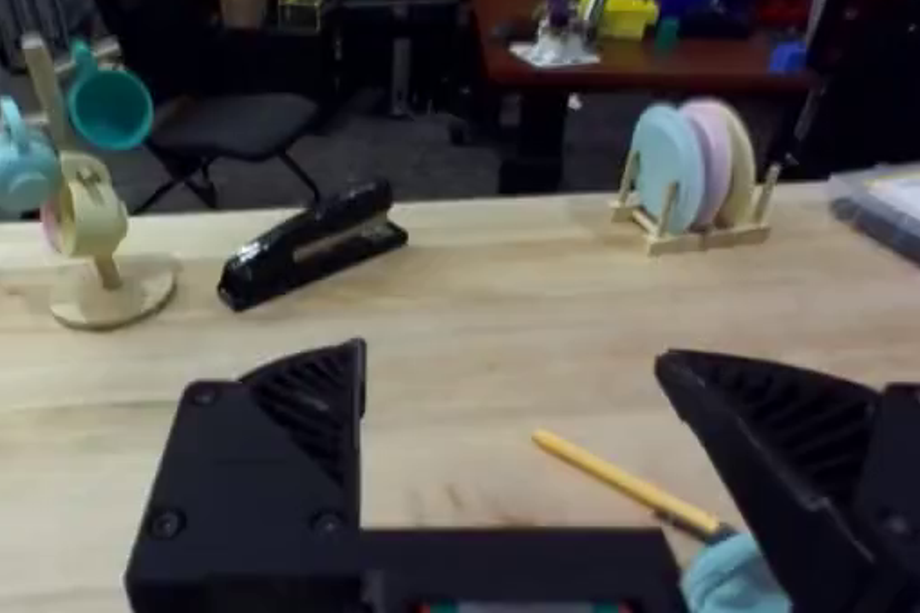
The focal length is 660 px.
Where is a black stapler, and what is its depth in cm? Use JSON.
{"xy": [342, 232], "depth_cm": 59.2}
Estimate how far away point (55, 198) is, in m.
0.485
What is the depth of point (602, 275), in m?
0.580
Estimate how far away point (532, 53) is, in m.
1.452
